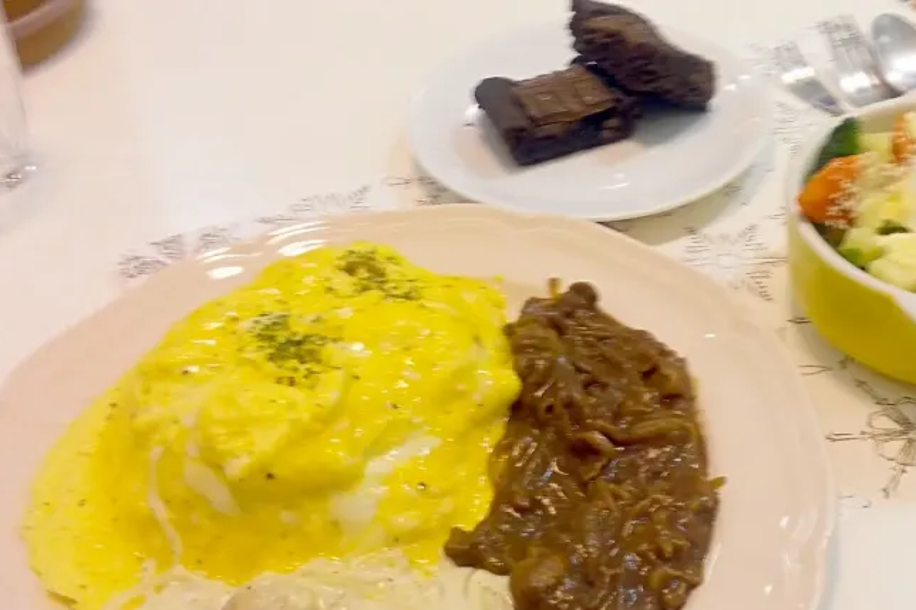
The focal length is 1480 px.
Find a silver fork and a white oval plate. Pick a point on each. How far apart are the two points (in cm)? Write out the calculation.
Silver fork: at (854, 61), depth ≈ 67.3 cm
White oval plate: at (599, 171), depth ≈ 61.8 cm
Gap across the image ≈ 12.7 cm
Depth gap = 67.3 − 61.8 = 5.5 cm
Total distance = √(gap across the image² + depth gap²) = √(12.7² + 5.5²) = 13.8 cm
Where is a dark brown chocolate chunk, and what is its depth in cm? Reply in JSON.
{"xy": [556, 113], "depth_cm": 61.5}
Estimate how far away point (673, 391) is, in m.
0.492
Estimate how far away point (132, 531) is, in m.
0.475
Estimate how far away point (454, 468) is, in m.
0.488
